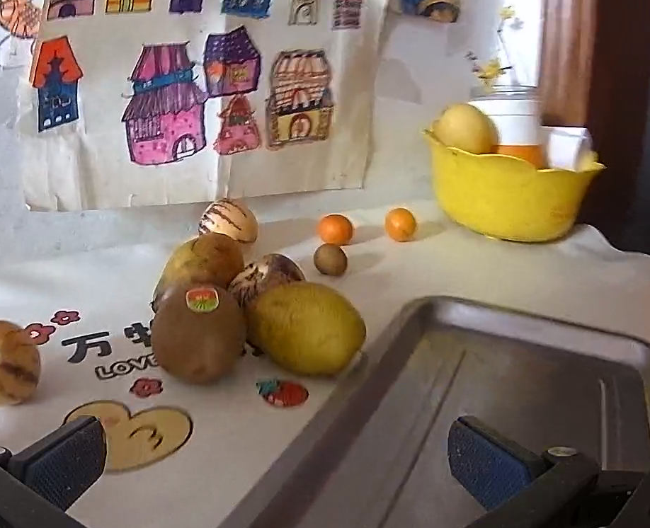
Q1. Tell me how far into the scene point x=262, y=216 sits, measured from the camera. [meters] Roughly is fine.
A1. 0.55

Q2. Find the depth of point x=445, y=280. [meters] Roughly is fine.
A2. 0.46

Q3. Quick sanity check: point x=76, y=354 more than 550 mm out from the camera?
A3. no

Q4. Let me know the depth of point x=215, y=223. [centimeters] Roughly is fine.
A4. 45

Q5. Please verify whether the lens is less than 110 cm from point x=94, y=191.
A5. yes

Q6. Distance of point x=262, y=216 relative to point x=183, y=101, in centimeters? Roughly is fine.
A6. 15

